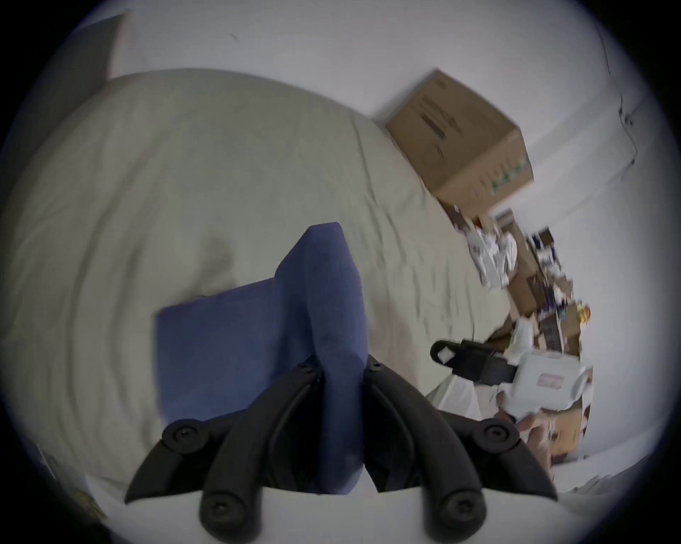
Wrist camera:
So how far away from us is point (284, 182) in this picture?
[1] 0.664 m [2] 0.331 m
[2] 0.331 m
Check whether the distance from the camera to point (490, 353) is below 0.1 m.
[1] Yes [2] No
[2] No
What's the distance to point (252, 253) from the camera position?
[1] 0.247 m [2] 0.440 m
[1] 0.247 m
